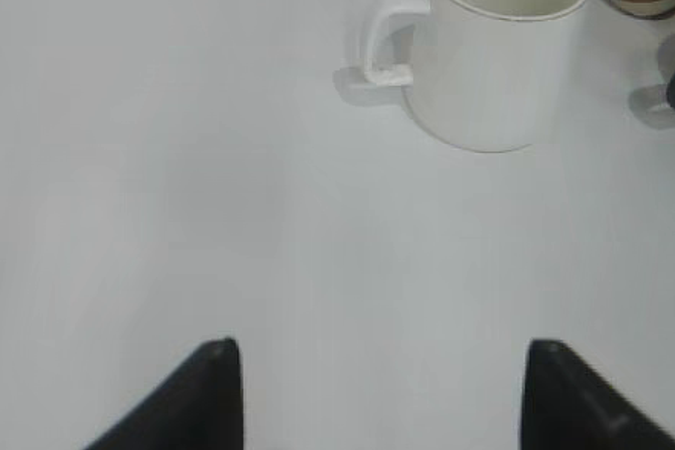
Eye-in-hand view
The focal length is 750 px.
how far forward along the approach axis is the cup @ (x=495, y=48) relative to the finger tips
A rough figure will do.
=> Around 27 cm.
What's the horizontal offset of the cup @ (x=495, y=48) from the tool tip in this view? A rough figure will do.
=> 6 cm to the right.
